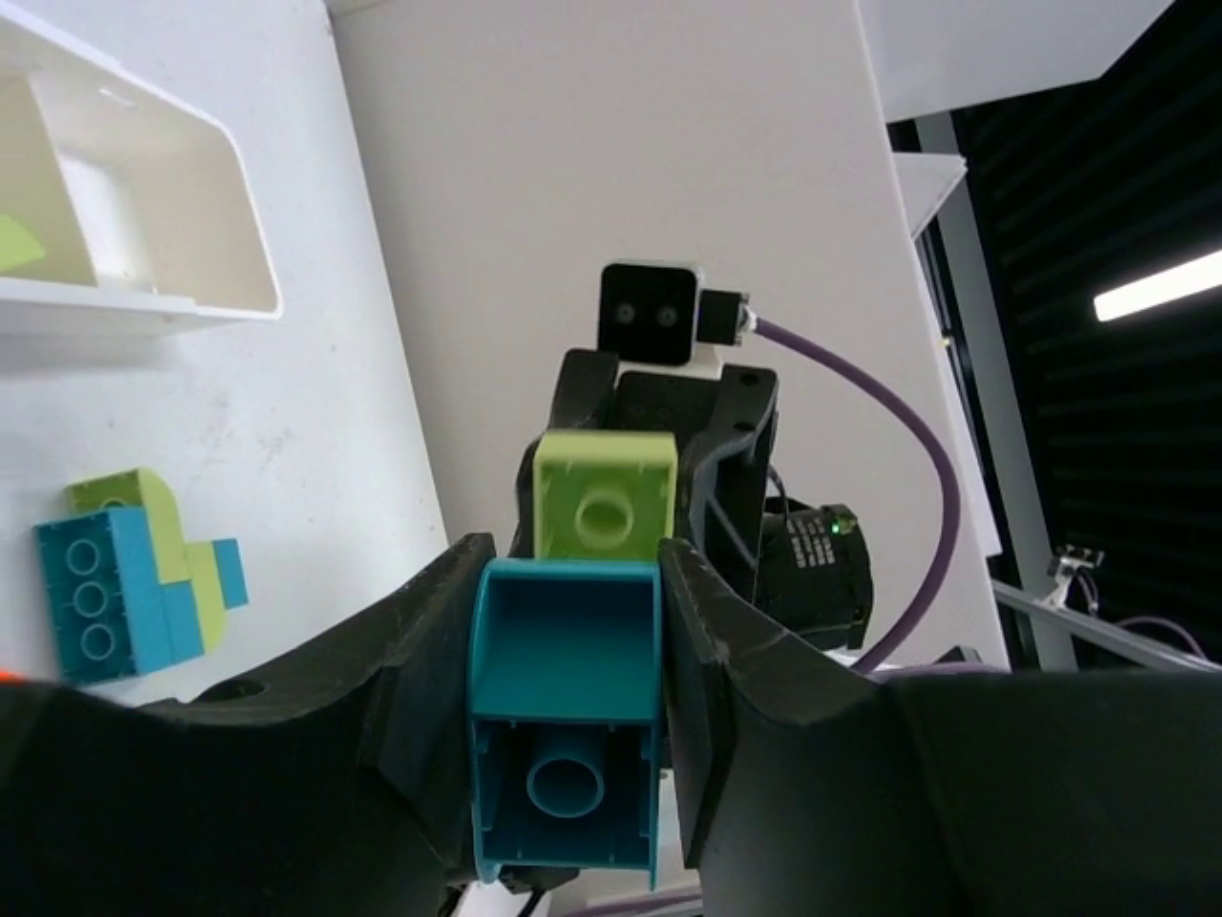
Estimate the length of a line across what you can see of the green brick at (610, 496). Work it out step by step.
Actual span ≈ 3.3 cm
Opposite edges: (535, 496), (674, 496)
Apparent span = 674 − 535 = 139 px
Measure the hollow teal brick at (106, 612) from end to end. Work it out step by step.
Actual span ≈ 6.1 cm
Opposite edges: (88, 513), (119, 677)
Apparent span = √((119 − 88)² + (677 − 513)²) = 167 px
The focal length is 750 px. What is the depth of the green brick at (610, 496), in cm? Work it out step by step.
Distance from the camera = focal length × actual span ÷ apparent span = 750 × 3.3 ÷ 139 = 17.8 cm
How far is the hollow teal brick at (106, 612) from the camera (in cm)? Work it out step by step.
Distance from the camera = focal length × actual span ÷ apparent span = 750 × 6.1 ÷ 167 = 27.4 cm
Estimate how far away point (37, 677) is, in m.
0.263
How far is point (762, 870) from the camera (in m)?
0.066
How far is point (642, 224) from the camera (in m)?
0.786
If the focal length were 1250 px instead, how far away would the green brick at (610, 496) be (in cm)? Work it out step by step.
Distance from the camera = focal length × actual span ÷ apparent span = 1250 × 3.3 ÷ 139 = 29.7 cm
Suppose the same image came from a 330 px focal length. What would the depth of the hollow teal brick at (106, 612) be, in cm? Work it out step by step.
Distance from the camera = focal length × actual span ÷ apparent span = 330 × 6.1 ÷ 167 = 12.1 cm
